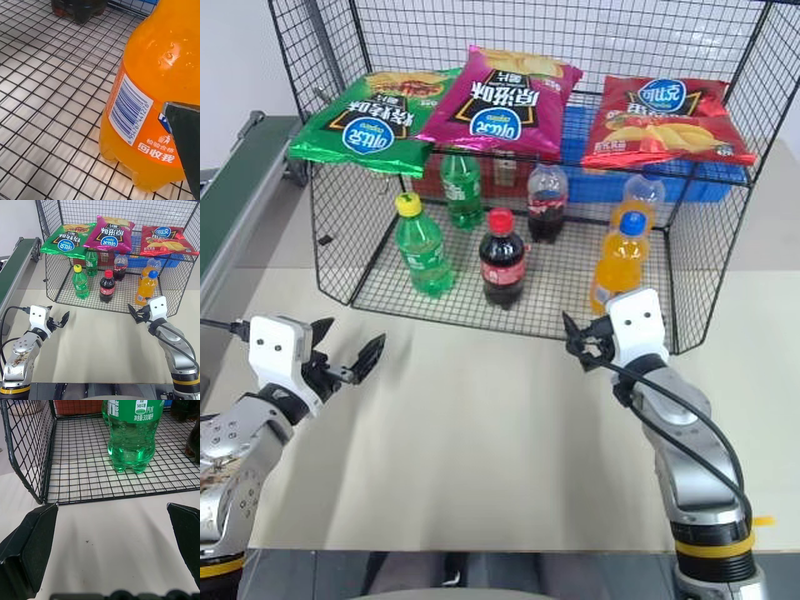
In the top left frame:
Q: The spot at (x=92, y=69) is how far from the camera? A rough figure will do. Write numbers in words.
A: twenty-five centimetres
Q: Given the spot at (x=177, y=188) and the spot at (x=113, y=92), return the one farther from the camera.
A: the spot at (x=177, y=188)
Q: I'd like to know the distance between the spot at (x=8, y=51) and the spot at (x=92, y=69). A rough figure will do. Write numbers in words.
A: eight centimetres
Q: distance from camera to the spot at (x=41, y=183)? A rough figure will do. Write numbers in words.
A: sixteen centimetres
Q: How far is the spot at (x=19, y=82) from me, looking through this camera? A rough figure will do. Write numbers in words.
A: twenty-one centimetres
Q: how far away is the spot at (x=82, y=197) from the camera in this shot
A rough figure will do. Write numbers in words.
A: seventeen centimetres
